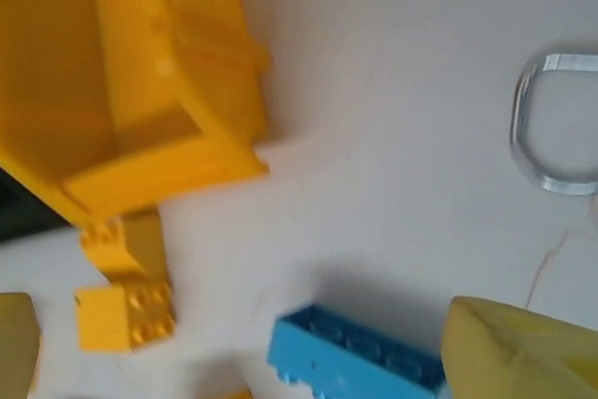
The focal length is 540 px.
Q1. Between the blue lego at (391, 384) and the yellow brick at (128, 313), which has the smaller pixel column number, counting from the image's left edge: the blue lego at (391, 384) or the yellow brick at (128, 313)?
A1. the yellow brick

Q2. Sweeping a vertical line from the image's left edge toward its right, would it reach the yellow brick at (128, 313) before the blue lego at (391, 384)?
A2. yes

